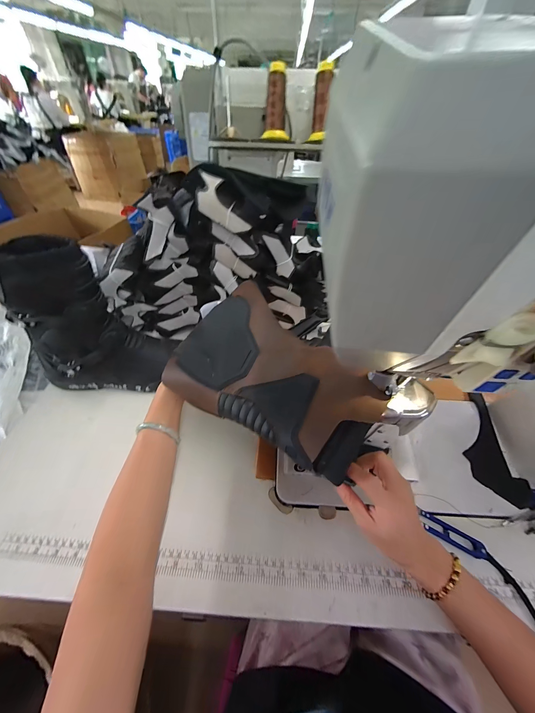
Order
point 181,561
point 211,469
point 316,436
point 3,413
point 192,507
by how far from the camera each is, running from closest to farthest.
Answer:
point 316,436 → point 181,561 → point 192,507 → point 211,469 → point 3,413

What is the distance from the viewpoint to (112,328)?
46.0cm

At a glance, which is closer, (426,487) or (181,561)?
(181,561)

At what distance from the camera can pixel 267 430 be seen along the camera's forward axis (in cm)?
28.4

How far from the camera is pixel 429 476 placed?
0.410 m

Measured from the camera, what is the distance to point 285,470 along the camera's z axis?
1.326ft

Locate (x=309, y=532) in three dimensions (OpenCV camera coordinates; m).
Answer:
(0.057, 0.241, 0.361)

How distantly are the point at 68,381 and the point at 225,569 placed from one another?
42.3cm

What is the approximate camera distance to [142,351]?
1.650ft

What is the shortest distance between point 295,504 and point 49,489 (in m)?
0.370

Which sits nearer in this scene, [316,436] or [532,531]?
[316,436]

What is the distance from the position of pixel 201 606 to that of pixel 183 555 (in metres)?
0.057

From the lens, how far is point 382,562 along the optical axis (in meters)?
0.338

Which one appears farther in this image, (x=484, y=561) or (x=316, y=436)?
(x=484, y=561)

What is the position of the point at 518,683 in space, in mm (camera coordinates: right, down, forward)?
(228, 297, 240)

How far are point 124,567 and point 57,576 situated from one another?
0.157 metres

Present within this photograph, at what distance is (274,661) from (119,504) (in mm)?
376

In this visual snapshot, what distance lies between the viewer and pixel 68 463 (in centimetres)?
42.8

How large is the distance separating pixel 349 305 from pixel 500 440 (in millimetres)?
496

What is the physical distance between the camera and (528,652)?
0.247 m

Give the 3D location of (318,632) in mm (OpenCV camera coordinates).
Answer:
(81, 442, 423)

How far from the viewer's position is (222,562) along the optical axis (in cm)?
33.6

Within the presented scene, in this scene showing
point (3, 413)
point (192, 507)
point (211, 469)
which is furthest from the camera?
point (3, 413)
